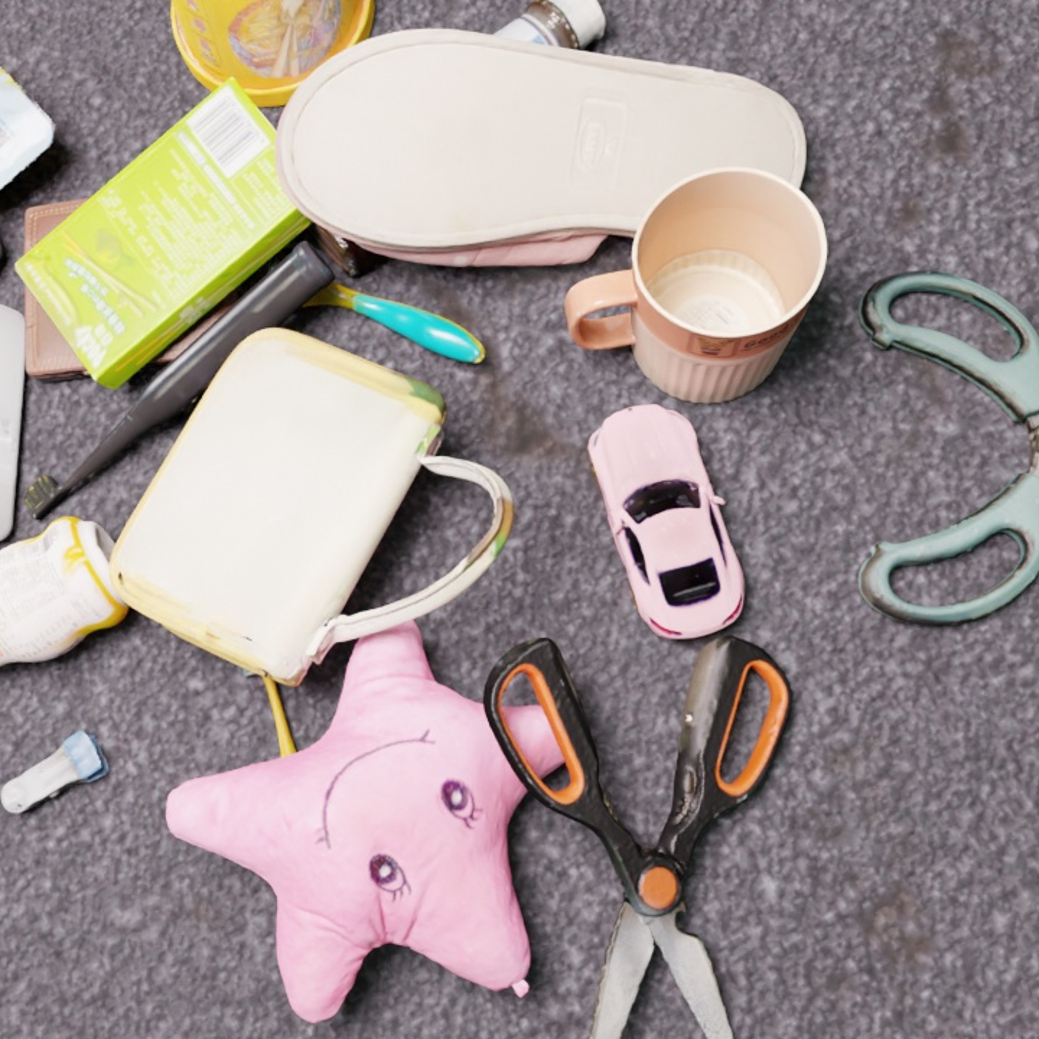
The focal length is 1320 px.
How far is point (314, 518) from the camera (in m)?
0.62
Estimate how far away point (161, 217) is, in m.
0.69
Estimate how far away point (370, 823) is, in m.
0.59
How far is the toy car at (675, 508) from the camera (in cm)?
65.7
